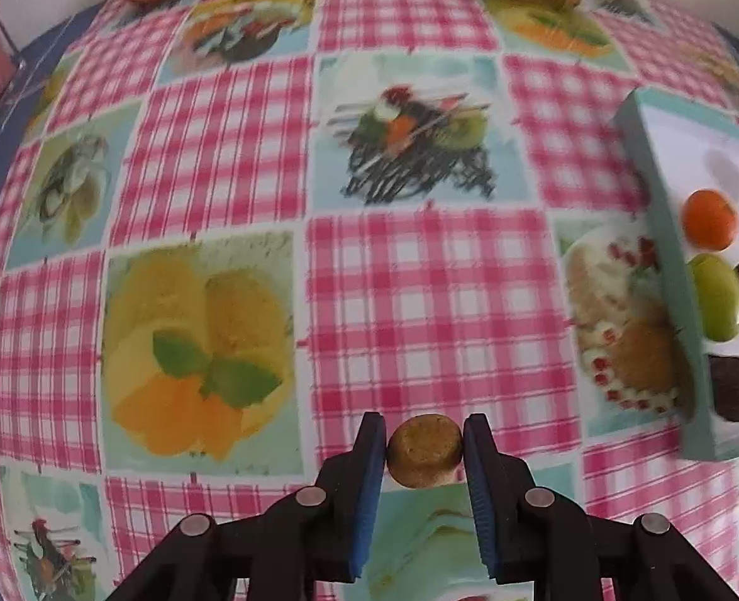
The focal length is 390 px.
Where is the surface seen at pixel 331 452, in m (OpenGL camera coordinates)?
(-0.018, -0.066, -0.160)

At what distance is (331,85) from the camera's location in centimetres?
21.4

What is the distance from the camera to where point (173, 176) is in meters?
0.202

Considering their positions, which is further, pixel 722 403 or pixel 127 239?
pixel 127 239

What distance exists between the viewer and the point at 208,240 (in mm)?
189

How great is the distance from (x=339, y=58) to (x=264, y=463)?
9.43 inches

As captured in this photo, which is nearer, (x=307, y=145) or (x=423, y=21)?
(x=307, y=145)

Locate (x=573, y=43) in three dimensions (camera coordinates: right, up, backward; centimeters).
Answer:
(15.2, 21.0, -22.5)

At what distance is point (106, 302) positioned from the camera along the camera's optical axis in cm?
18.2

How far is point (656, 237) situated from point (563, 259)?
0.222 ft

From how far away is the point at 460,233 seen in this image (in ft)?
0.612

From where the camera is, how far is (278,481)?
0.157 meters

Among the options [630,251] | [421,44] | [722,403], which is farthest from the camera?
[421,44]

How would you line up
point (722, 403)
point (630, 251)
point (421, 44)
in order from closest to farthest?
point (722, 403) → point (630, 251) → point (421, 44)

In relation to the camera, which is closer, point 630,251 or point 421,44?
point 630,251

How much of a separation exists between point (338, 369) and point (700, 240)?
0.223m

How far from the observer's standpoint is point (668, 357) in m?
0.166

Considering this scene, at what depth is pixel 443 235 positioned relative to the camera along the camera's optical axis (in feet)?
0.611

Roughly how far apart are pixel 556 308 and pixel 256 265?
0.150 metres

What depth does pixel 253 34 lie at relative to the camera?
0.758 feet

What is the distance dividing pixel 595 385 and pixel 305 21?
0.308m

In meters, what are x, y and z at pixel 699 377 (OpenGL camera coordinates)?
(0.161, -0.036, -0.136)

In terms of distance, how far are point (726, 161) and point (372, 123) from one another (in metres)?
0.285
